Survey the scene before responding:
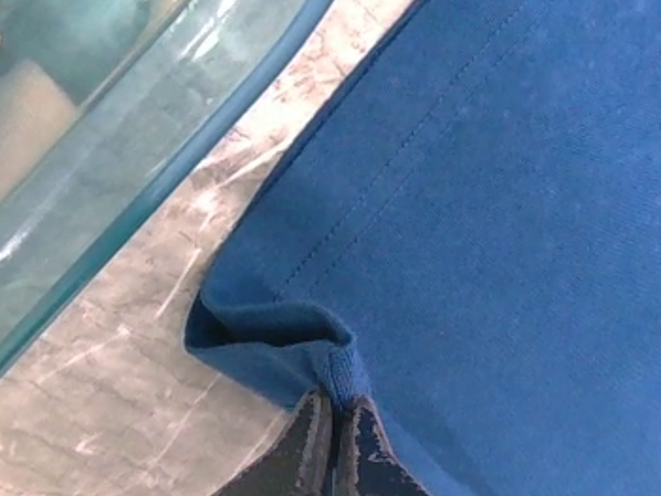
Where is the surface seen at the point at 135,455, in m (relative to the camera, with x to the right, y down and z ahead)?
(-0.052, 0.056, 0.197)

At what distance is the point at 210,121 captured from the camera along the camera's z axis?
0.319ft

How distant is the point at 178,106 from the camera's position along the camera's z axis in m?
0.10

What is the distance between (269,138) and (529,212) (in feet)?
0.27

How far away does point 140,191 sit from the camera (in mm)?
96

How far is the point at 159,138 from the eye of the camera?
95 millimetres

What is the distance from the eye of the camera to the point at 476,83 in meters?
0.20

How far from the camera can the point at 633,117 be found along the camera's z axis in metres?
0.22

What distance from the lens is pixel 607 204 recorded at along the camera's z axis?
0.23m

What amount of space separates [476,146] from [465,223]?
0.85 inches

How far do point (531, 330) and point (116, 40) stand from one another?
5.68 inches

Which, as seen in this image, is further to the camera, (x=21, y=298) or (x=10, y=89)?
(x=10, y=89)

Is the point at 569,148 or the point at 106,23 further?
the point at 569,148

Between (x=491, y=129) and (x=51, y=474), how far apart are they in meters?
0.15

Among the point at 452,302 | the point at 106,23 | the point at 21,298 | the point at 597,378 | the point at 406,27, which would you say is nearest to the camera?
the point at 21,298

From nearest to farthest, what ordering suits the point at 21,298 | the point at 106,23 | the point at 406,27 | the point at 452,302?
the point at 21,298
the point at 106,23
the point at 406,27
the point at 452,302

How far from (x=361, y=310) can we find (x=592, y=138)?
8.6 centimetres

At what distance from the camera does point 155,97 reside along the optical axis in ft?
0.31

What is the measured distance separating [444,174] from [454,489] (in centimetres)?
10.5

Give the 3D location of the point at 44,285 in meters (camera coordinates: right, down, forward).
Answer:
(-0.036, 0.005, 0.095)

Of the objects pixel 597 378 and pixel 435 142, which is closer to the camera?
pixel 435 142

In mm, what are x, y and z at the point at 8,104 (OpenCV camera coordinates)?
(-60, -26, 144)

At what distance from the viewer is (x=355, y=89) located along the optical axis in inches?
7.48
